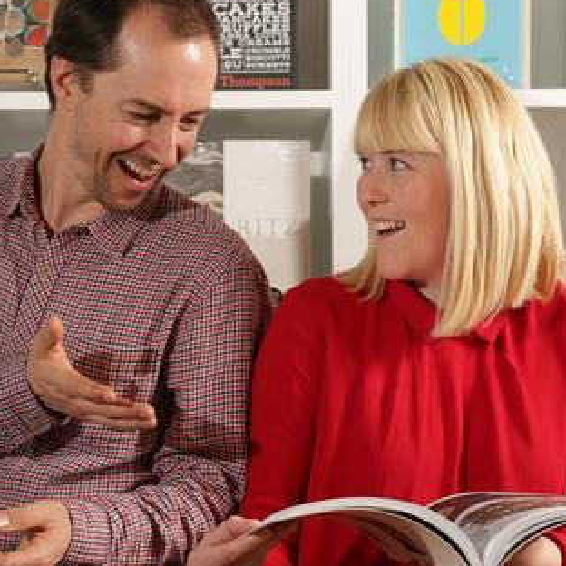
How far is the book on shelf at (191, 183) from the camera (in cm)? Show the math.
Opposite edges: (220, 141), (220, 216)
Physical size ≈ 13.0 cm
Size in pixels = 216 - 141 = 75 px
Focal length ≈ 1290 px
Depth = focal length × physical size / size in pixels = 1290 × 13.0 / 75 = 223.6 cm
